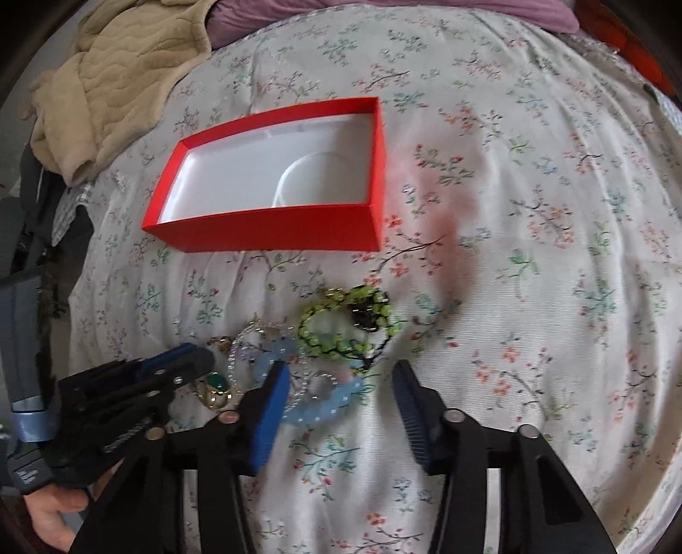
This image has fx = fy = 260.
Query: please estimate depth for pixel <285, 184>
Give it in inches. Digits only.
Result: 6.3
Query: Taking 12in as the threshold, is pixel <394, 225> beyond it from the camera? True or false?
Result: false
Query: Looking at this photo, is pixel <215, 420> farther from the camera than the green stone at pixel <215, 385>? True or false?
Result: false
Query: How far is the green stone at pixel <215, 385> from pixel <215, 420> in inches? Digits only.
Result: 4.3
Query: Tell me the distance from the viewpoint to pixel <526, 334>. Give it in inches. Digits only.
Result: 5.0
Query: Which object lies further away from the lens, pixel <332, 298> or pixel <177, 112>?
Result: pixel <177, 112>
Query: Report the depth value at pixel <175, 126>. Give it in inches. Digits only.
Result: 10.5
